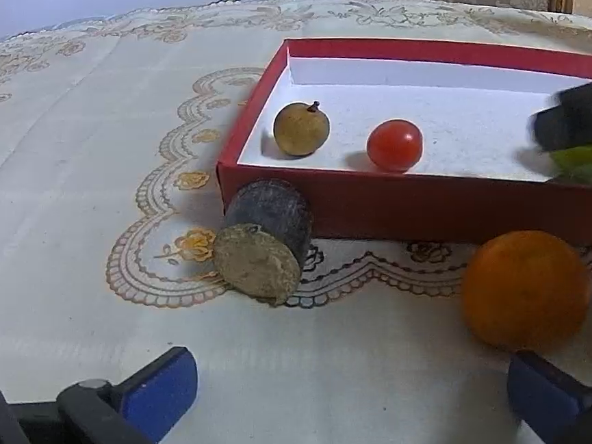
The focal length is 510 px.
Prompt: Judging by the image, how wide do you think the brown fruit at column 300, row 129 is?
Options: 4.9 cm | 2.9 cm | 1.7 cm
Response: 2.9 cm

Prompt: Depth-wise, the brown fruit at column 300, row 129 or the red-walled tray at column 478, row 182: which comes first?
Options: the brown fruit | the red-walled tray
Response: the red-walled tray

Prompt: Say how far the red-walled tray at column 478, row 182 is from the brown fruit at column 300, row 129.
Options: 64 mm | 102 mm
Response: 102 mm

